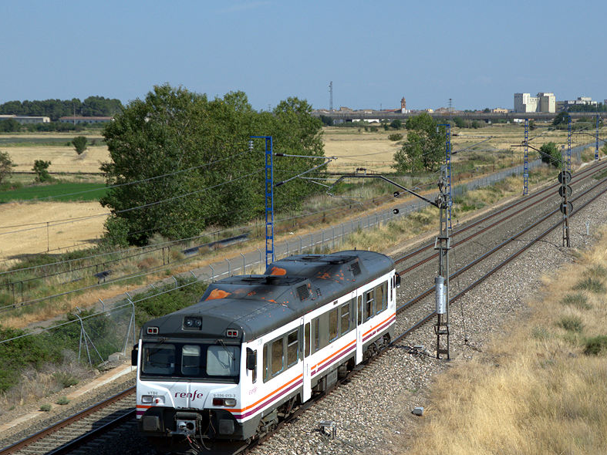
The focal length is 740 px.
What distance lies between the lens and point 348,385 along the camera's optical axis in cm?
2008

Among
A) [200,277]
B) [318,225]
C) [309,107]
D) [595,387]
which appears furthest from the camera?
[309,107]

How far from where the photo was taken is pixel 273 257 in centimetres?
3604

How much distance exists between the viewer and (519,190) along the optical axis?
7921cm

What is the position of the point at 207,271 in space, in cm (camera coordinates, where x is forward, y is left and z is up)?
(3974, 516, -237)

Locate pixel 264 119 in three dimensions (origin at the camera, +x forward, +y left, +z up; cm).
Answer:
(6355, 331, 923)

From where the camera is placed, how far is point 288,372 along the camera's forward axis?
1603 centimetres

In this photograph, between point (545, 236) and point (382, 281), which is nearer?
point (382, 281)

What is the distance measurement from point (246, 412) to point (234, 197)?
1602 inches

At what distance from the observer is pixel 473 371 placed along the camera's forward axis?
21.4 metres

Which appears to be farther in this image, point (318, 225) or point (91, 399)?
point (318, 225)

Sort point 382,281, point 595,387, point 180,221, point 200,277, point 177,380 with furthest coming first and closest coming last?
point 180,221 → point 200,277 → point 382,281 → point 595,387 → point 177,380

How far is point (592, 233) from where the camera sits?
49.9m

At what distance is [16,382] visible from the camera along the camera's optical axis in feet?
66.1

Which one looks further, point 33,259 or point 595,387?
point 33,259

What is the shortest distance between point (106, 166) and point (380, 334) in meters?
32.5

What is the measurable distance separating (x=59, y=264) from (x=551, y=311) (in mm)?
27587

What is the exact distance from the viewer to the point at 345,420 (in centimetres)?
1748

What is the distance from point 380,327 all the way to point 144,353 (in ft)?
31.9

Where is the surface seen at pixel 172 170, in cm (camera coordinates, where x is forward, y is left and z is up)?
(4586, 812, 356)

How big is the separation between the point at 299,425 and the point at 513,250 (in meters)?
28.6

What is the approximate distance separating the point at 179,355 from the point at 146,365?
0.71 metres

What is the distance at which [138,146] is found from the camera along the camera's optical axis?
46346 mm
